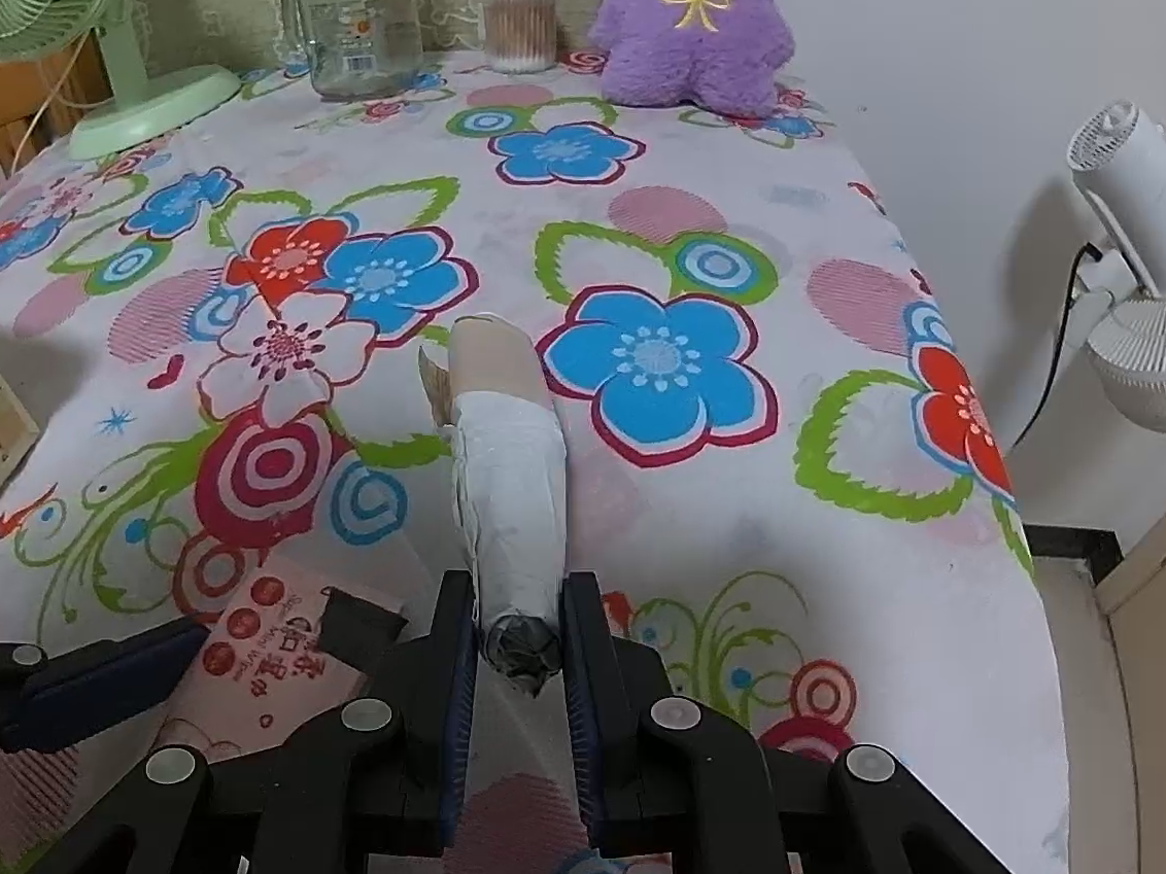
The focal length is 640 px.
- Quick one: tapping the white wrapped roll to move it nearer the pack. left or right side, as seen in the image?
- right
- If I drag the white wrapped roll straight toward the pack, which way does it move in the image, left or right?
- left
